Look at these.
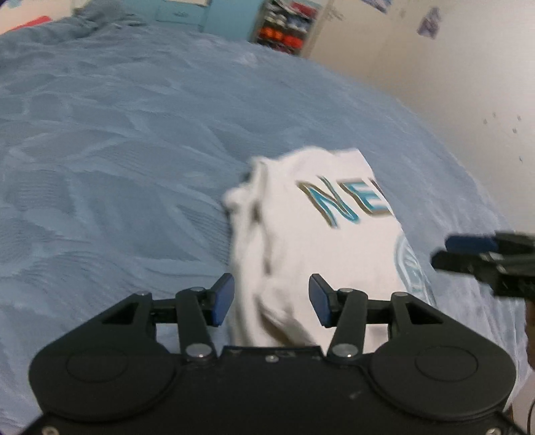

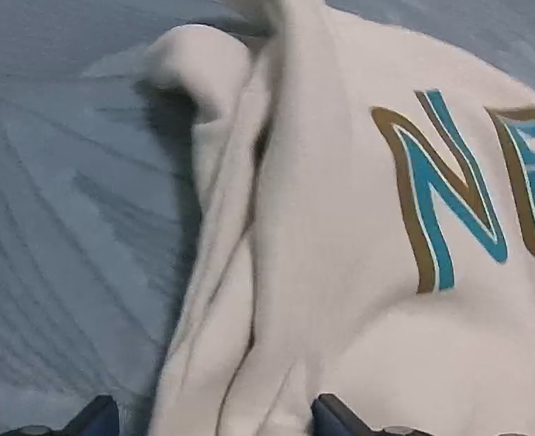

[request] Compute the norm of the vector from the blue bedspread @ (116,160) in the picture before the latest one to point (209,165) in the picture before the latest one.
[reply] 13.1cm
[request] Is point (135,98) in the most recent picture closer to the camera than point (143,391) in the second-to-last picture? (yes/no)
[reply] no
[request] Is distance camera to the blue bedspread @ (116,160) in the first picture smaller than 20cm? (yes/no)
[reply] no
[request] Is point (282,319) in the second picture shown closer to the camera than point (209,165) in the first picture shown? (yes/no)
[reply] yes
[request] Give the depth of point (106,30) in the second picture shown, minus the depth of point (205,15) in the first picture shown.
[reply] -110.2cm
